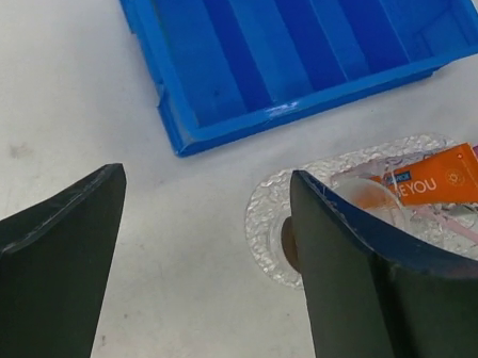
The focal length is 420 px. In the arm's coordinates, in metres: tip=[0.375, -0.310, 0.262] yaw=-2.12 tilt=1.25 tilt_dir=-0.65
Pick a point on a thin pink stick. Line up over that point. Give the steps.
Thin pink stick: pixel (443, 220)
Going straight down, the gripper lands at: (135, 237)
Gap right in the picture ≈ 0.252 m
Gap up in the picture ≈ 0.017 m
Picture right, in the arm's axes = (cos(yaw), sin(yaw)) = (cos(-2.12), sin(-2.12)) = (-0.522, -0.853)
Picture up, in the arm's axes = (-sin(yaw), cos(yaw)) = (0.853, -0.522)
Move = gap right × picture right + gap up × picture up = 0.252 × (-0.522, -0.853) + 0.017 × (0.853, -0.522) = (-0.117, -0.224) m
New position = tip + move = (0.375, -0.310) + (-0.117, -0.224) = (0.258, -0.534) m
Length of the move = √((-0.117)² + (-0.224)²) = 0.253 m
Lined up already (within 0.02 m)? 0.253 ≥ 0.02, so no
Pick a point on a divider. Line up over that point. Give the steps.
Divider: pixel (324, 71)
Going straight down, the gripper lands at: (135, 237)
Gap right in the picture ≈ 0.172 m
Gap up in the picture ≈ 0.167 m
Picture right, in the arm's axes = (cos(yaw), sin(yaw)) = (cos(-2.12), sin(-2.12)) = (-0.522, -0.853)
Picture up, in the arm's axes = (-sin(yaw), cos(yaw)) = (0.853, -0.522)
Move = gap right × picture right + gap up × picture up = 0.172 × (-0.522, -0.853) + 0.167 × (0.853, -0.522) = (0.053, -0.234) m
New position = tip + move = (0.375, -0.310) + (0.053, -0.234) = (0.428, -0.544) m
Length of the move = √(0.053² + (-0.234)²) = 0.240 m
Lined up already (within 0.02 m)? 0.240 ≥ 0.02, so no
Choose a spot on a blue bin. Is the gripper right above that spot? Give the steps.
Blue bin: pixel (272, 17)
Going straight down, the gripper lands at: (135, 237)
Gap right in the picture ≈ 0.129 m
Gap up in the picture ≈ 0.242 m
Picture right, in the arm's axes = (cos(yaw), sin(yaw)) = (cos(-2.12), sin(-2.12)) = (-0.522, -0.853)
Picture up, in the arm's axes = (-sin(yaw), cos(yaw)) = (0.853, -0.522)
Move = gap right × picture right + gap up × picture up = 0.129 × (-0.522, -0.853) + 0.242 × (0.853, -0.522) = (0.139, -0.236) m
New position = tip + move = (0.375, -0.310) + (0.139, -0.236) = (0.514, -0.546) m
Length of the move = √(0.139² + (-0.236)²) = 0.274 m
Lined up (within 0.02 m)? 0.274 ≥ 0.02, so no
